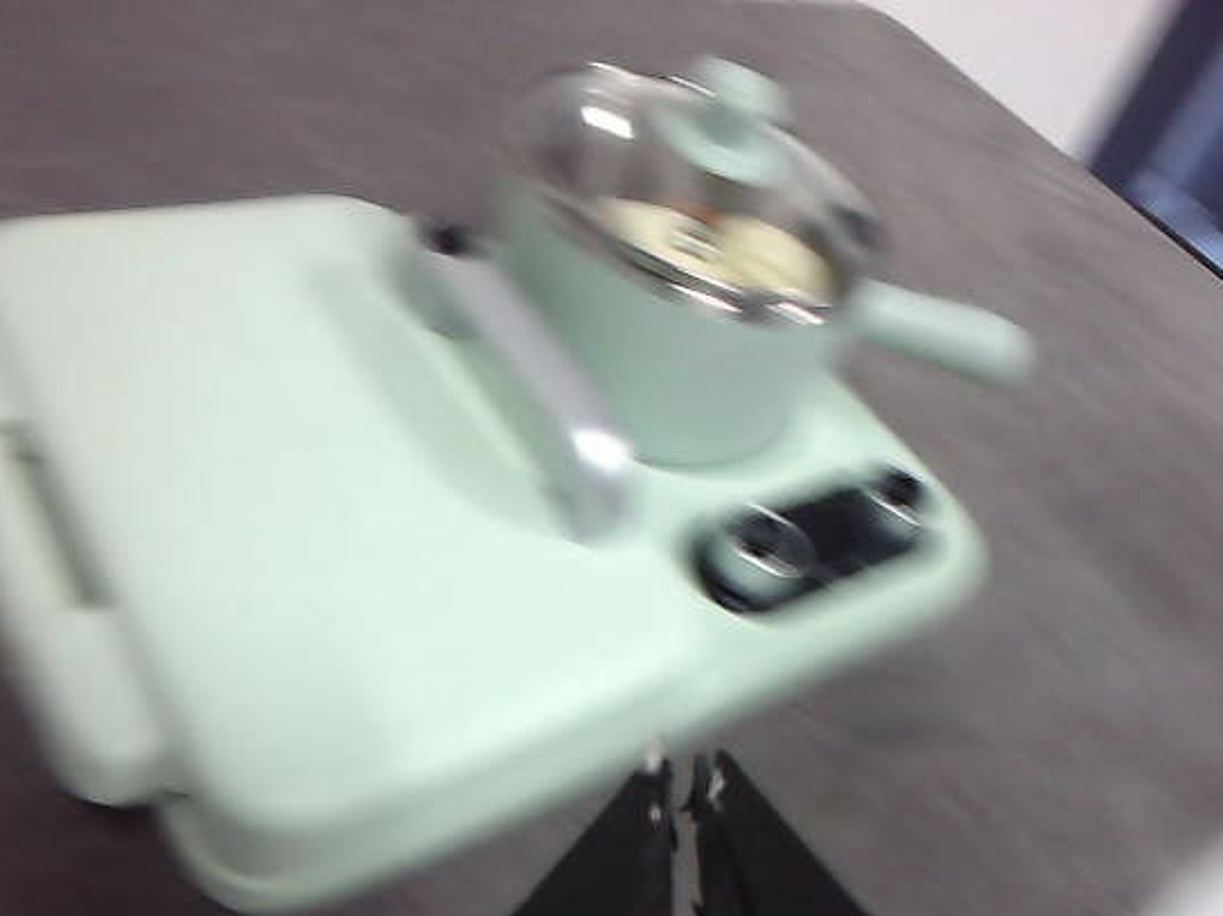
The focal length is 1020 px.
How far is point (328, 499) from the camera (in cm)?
32.5
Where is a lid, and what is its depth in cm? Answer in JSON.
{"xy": [678, 174], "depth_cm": 39.8}
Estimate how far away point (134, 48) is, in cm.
59.9
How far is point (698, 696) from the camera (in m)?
0.358
